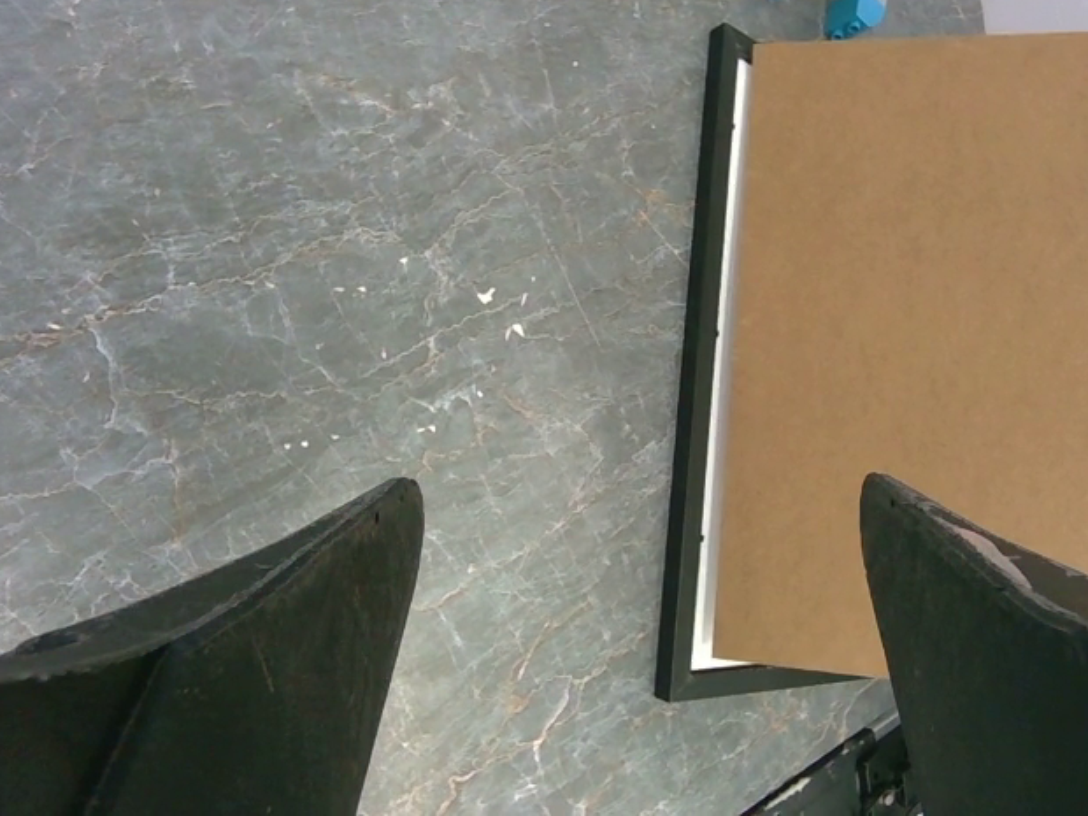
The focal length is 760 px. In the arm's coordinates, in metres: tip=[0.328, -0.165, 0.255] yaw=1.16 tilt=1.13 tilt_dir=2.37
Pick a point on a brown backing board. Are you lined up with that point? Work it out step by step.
Brown backing board: pixel (1004, 334)
Going straight down, the gripper lands at: (316, 491)
Offset right in the picture ~ 0.347 m
Offset up in the picture ~ 0.091 m
Picture right, in the arm's axes = (cos(yaw), sin(yaw)) = (cos(1.16), sin(1.16)) = (0.399, 0.917)
Picture up, in the arm's axes = (-sin(yaw), cos(yaw)) = (-0.917, 0.399)
Move = offset right * picture right + offset up * picture up = 0.347 * (0.399, 0.917) + 0.091 * (-0.917, 0.399) = (0.055, 0.355) m
New position = tip + move = (0.328, -0.165) + (0.055, 0.355) = (0.383, 0.190) m
Length of the move = sqrt(0.055**2 + 0.355**2) = 0.359 m
Lined up (within 0.02 m)? 0.359 >= 0.02, so no
